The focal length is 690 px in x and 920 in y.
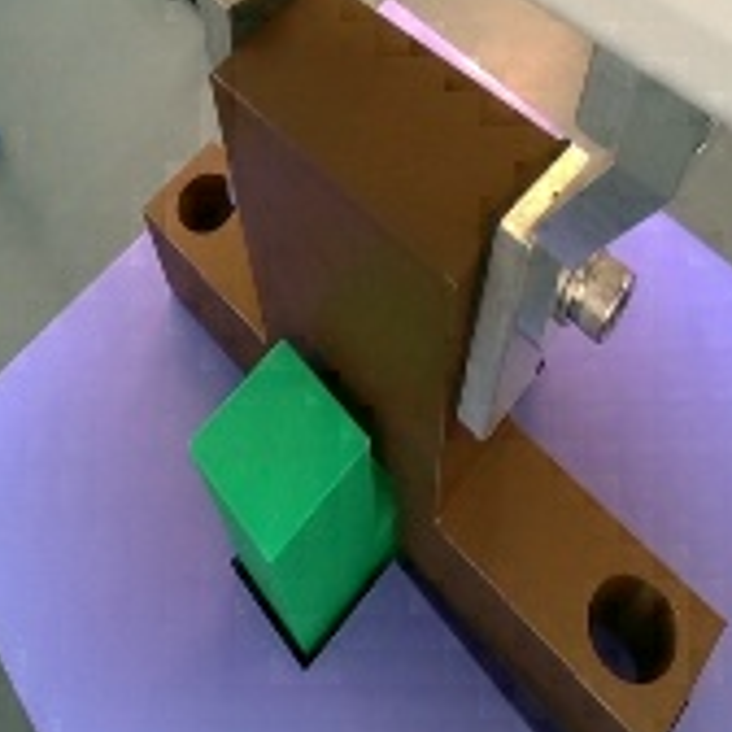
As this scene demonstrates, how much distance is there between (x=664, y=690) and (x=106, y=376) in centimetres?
17.9

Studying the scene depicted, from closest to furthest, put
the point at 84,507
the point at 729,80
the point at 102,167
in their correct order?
the point at 729,80
the point at 84,507
the point at 102,167

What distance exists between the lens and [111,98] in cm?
36.0

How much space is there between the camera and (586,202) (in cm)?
10.5

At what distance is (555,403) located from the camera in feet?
0.70

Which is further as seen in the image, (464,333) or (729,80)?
(464,333)

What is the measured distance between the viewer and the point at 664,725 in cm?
15.6

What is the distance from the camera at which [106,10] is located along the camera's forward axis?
390mm

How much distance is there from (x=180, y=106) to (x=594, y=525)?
0.885 feet

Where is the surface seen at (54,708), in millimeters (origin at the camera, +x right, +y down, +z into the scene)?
(-88, 72, 183)

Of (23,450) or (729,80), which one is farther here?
(23,450)

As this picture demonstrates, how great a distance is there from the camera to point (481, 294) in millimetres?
127

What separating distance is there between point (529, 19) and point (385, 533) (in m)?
0.26

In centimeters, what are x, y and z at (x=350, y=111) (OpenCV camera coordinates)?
(-0.3, -3.7, 13.5)

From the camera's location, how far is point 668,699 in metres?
0.16

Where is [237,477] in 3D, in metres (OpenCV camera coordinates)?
(-0.028, 0.018, 0.148)

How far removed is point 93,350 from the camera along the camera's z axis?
9.06 inches

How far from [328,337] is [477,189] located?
5.2 cm

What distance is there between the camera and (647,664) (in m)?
0.18

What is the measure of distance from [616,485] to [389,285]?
0.347 feet

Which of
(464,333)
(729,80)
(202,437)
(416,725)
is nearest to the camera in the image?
(729,80)

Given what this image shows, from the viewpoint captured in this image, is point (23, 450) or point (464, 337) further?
point (23, 450)

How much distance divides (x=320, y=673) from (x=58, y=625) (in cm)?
7.8
